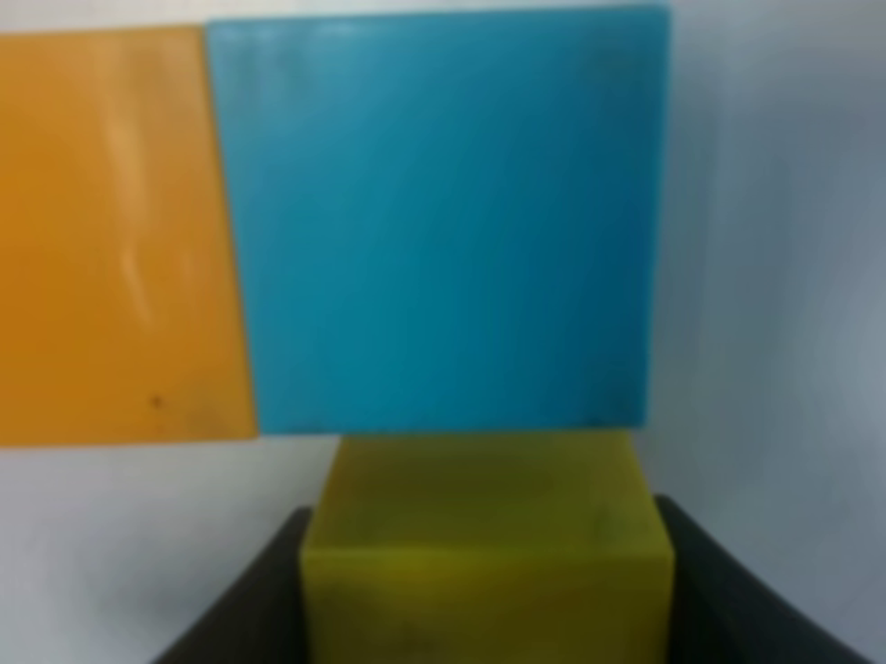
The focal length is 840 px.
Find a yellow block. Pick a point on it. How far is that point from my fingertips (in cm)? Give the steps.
Where the fingertips would meet: pixel (463, 543), depth ≈ 12.0 cm
Yellow block: pixel (485, 552), depth ≈ 9.7 cm
Ahead = object depth − fingertip depth = 9.7 − 12.0 = -2.3 cm
Right of the fingertips ≈ 0.2 cm
Down from the fingertips ≈ -0.5 cm
Total distance = √(ahead² + right² + down²) = √((-2.3)² + 0.2² + (-0.5)²) = 2.4 cm
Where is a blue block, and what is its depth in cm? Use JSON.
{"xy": [443, 220], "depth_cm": 8.1}
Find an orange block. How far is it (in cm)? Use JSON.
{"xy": [119, 234], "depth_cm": 8.3}
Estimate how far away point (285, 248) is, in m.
0.082
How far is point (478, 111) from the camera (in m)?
0.077
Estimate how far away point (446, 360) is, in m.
0.085
